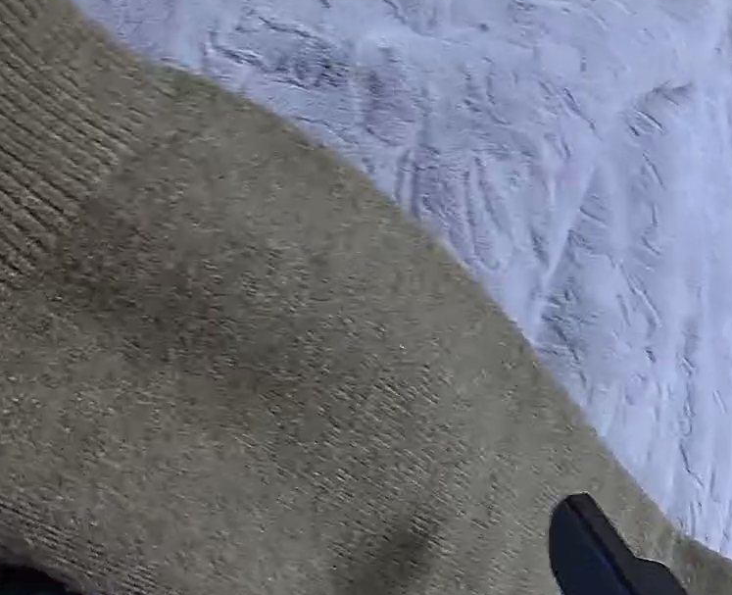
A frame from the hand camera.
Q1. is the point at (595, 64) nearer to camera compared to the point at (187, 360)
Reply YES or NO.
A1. NO.

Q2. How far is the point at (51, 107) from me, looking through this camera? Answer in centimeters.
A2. I'd estimate 7.3 cm.

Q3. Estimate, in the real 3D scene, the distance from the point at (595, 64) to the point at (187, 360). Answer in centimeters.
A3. It comes to 20.8 cm.

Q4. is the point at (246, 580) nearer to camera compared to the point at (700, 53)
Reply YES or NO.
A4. YES.

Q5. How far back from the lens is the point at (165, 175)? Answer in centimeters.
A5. I'd say 8.1 cm.

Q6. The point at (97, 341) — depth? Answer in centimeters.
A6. I'd estimate 7.8 cm.

